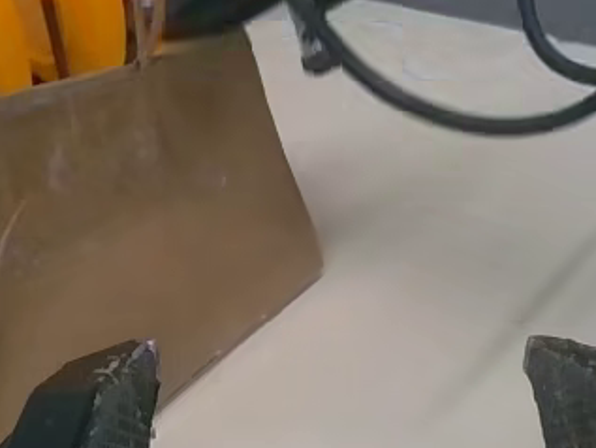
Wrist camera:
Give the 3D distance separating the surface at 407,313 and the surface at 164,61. 14.7 cm
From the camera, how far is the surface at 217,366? 30.3 cm
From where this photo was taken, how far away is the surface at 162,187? 29.1 cm
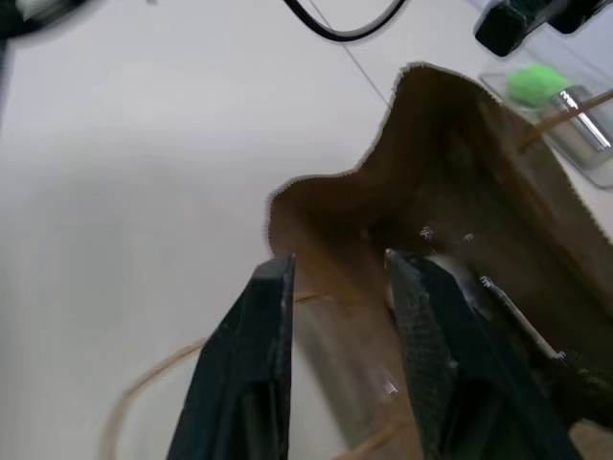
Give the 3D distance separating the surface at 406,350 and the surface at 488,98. 15.5 cm
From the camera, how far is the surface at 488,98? 18.6 cm
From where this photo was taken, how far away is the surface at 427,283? 7.6 cm
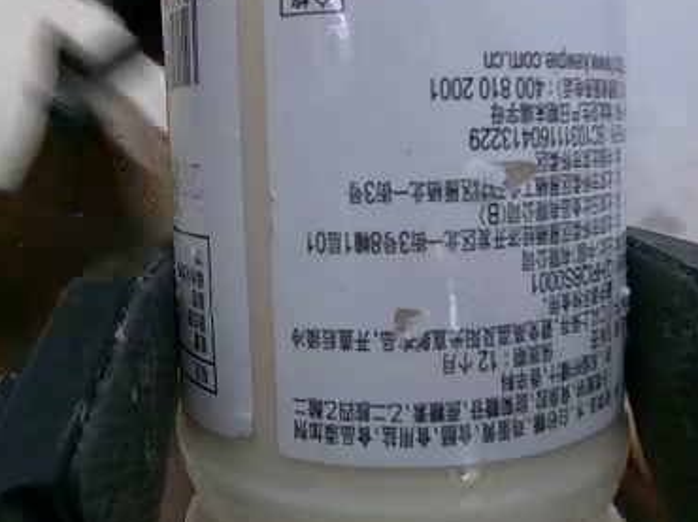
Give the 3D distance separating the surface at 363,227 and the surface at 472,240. 1.1 cm
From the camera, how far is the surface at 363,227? 7.3 cm
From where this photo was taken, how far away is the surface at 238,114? 7.7 cm
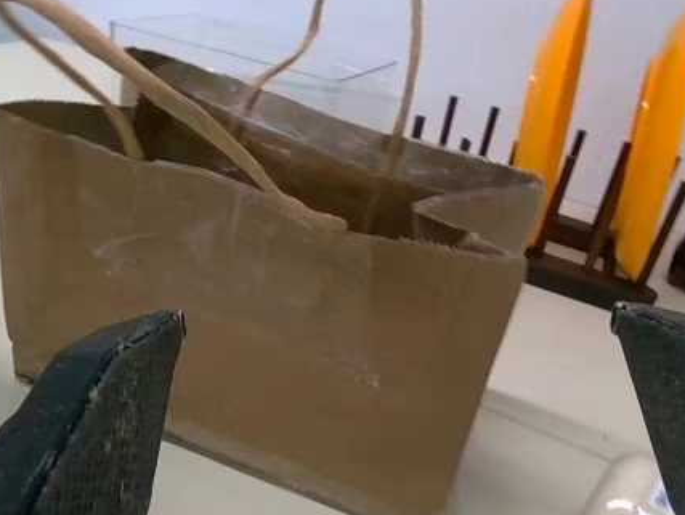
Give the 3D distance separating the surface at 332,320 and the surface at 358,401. 3.4 cm
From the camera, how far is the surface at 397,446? 23.7 cm
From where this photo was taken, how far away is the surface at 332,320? 22.5 cm
